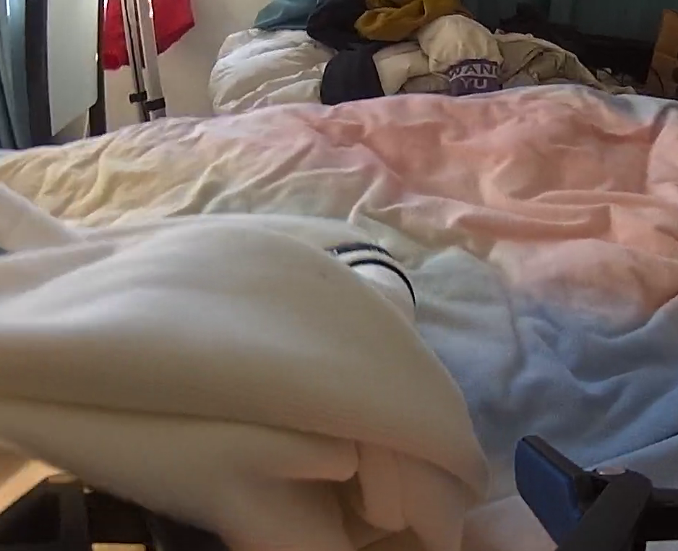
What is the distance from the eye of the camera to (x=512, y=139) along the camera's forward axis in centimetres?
41.5

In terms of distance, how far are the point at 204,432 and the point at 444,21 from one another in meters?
1.062

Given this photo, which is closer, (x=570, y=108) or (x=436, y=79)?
(x=570, y=108)

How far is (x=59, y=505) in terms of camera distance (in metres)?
0.074

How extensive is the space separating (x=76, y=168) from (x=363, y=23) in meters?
0.782

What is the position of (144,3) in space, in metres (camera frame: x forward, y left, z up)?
(1.113, 0.476, 0.650)

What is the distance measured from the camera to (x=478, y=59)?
0.939 m

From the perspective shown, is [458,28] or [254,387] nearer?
[254,387]

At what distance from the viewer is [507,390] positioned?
8.63 inches

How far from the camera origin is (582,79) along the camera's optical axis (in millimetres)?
1004

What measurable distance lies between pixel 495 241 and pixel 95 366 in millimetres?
296

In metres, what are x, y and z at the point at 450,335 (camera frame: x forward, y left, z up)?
(0.254, -0.053, -0.029)

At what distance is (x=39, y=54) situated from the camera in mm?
763

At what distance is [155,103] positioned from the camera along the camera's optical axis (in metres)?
1.227

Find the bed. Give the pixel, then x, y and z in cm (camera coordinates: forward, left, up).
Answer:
[603,232], at (32.9, -17.5, 3.1)

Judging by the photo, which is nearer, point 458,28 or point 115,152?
point 115,152

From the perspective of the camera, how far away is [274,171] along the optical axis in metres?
0.403

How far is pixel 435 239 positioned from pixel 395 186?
72 mm
